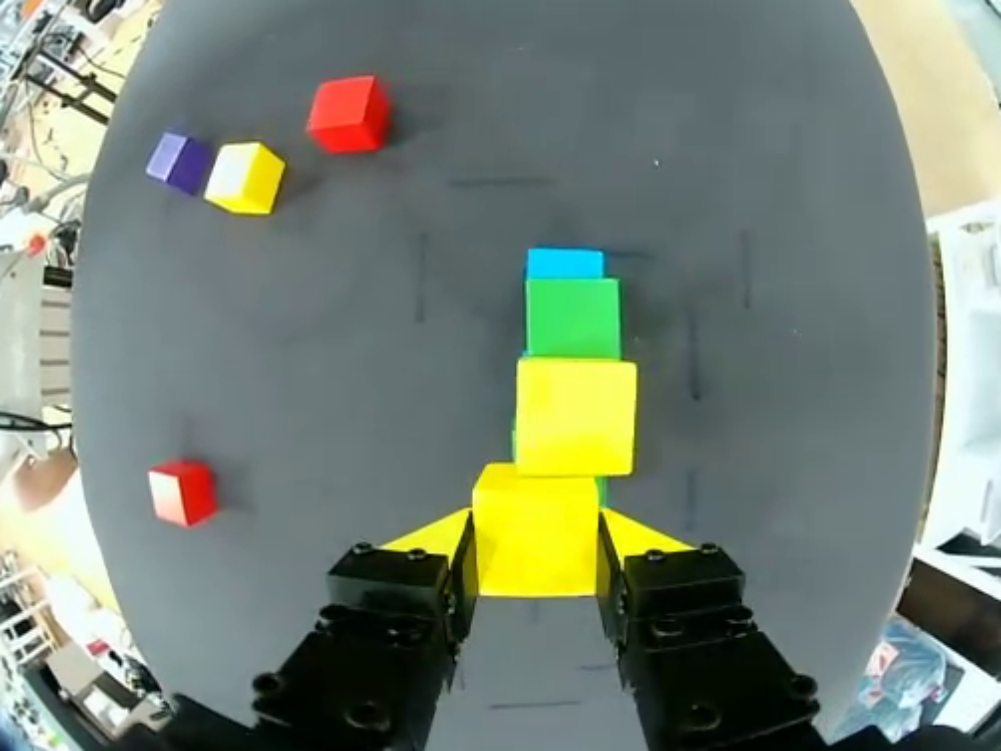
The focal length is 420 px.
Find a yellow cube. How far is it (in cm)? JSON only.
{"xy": [575, 405], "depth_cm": 10.5}
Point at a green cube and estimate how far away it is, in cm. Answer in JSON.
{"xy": [571, 315], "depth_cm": 13.4}
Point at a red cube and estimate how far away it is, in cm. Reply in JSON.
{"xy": [349, 118], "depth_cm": 15.5}
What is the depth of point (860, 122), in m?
0.202
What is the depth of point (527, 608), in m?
0.197
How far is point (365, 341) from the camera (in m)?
0.187
